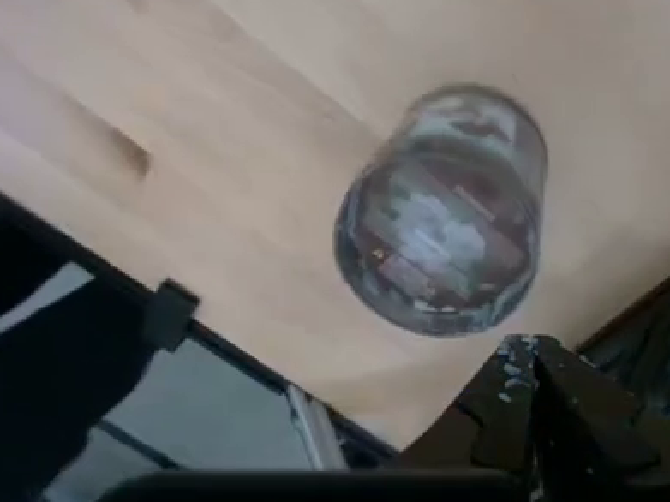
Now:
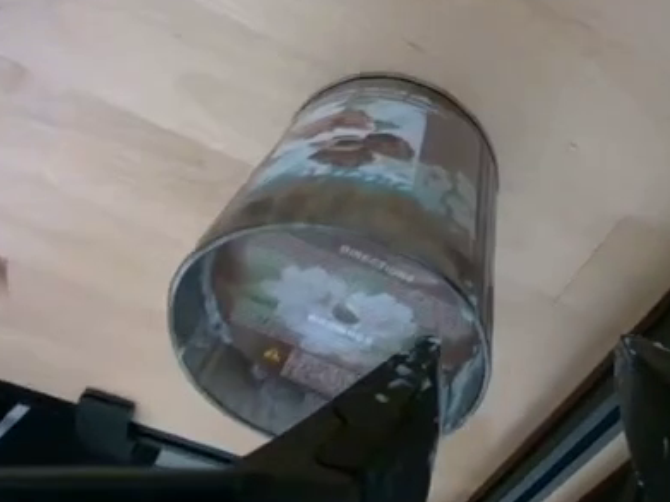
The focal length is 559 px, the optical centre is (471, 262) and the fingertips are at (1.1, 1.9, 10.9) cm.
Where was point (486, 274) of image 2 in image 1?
[538, 231]
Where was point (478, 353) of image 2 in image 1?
[519, 283]
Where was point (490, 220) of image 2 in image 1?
[542, 198]
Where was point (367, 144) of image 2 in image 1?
[483, 127]
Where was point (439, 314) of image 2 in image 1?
[503, 248]
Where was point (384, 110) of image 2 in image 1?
[491, 110]
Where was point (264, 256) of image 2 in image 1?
[403, 181]
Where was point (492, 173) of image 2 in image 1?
[546, 171]
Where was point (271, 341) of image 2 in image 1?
[381, 243]
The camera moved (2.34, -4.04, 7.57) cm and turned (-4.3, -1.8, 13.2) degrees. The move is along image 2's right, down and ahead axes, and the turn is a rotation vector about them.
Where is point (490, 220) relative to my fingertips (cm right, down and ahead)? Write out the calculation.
In image 1: (542, 198)
Lens distortion: small
Without the rotation = (542, 198) rotated by (4.3, 1.8, -13.2) degrees = (539, 138)
Disparity in y = 138 - 220 = -82 px
Pixels from centre = 138 - 262 = -124 px
Depth = (focal length * move down - pixels from centre * move ahead) / disparity = (559 * (-4.04) - (-124) * 7.57) / (-82) = (-2258.36 - (-938.68)) / (-82) = -1319.68 / (-82) = 16.1 cm
Right of the camera = (x - centre x) * depth / focal length = (490 - 471) * 16.1 / 559 = 0.5 cm
Down from the camera = (y - centre y) * depth / focal length = (220 - 262) * 16.1 / 559 = -1.2 cm
From the fingertips = (right, down, depth) - fingertips = (0.5, -1.2, 16.1) - (1.1, 1.9, 10.9) = (-0.6, -3.1, 5.2) cm
Would the fingertips close on that exact spot? no
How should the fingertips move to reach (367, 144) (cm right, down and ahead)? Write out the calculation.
In image 1: (483, 127)
Lens distortion: small
Without the rotation = (483, 127) rotated by (4.3, 1.8, -13.2) degrees = (464, 81)
Disparity in x = 464 - 367 = 97 px
Pixels from centre = 464 - 471 = -7 px
Depth = (focal length * move right - pixels from centre * move ahead) / disparity = (559 * 2.34 - (-7) * 7.57) / 97 = (1308.06 - (-52.99)) / 97 = 1361.05 / 97 = 14.0 cm
Right of the camera = (x - centre x) * depth / focal length = (367 - 471) * 14.0 / 559 = -2.6 cm
Down from the camera = (y - centre y) * depth / focal length = (144 - 262) * 14.0 / 559 = -3.0 cm
From the fingertips = (right, down, depth) - fingertips = (-2.6, -3.0, 14.0) - (1.1, 1.9, 10.9) = (-3.7, -4.9, 3.1) cm
Would the fingertips close on that exact spot? no
